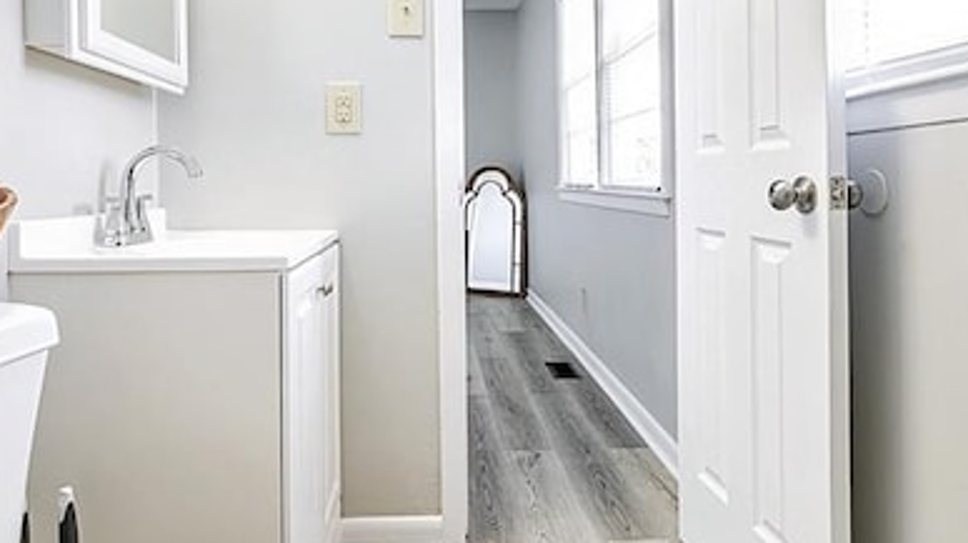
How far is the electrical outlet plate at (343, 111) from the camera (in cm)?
192.4
